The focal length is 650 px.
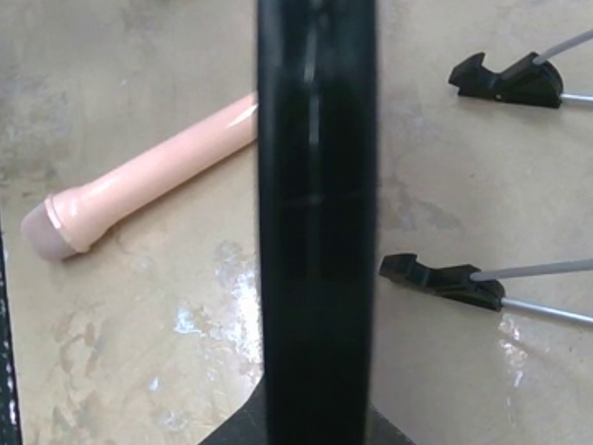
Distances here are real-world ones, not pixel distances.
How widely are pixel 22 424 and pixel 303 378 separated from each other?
0.458 m

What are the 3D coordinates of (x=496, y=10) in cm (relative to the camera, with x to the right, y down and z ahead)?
(14.8, -15.5, 48.8)

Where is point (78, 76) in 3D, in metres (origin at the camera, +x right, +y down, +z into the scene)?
(-0.204, -0.136, 0.630)

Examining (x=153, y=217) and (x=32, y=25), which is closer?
(x=153, y=217)

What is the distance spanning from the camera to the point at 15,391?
471 millimetres

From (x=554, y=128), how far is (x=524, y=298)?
12.2 centimetres

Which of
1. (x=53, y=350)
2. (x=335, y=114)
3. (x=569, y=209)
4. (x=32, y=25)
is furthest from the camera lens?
(x=32, y=25)

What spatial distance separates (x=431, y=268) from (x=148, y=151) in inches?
9.22

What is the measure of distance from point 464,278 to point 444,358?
4.9 cm

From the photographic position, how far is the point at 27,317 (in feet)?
1.648

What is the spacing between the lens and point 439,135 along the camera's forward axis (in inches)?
17.71

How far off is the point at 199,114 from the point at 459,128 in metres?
0.216

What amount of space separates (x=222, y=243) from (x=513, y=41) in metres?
0.253

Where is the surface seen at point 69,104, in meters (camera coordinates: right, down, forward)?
(-0.207, -0.107, 0.613)

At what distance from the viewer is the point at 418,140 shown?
45.4 cm

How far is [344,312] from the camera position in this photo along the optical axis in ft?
0.190

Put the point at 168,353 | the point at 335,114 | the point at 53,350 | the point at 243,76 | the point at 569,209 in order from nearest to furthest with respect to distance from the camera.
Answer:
1. the point at 335,114
2. the point at 569,209
3. the point at 168,353
4. the point at 53,350
5. the point at 243,76

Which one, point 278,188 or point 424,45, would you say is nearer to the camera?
point 278,188

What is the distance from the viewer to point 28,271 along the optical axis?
20.69 inches

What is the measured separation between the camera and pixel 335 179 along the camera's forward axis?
0.180ft

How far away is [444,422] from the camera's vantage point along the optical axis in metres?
0.350

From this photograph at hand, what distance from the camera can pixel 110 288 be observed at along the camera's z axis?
48.6 cm

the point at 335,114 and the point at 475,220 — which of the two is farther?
the point at 475,220
